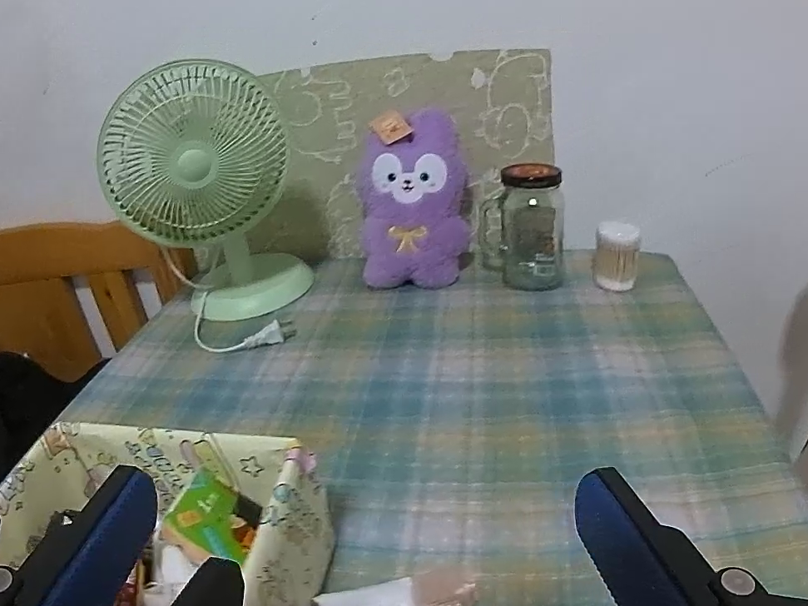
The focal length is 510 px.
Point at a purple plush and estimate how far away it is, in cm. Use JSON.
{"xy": [412, 183], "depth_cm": 59.3}
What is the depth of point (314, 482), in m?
0.286
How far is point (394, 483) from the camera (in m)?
0.368
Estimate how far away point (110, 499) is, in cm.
9.3
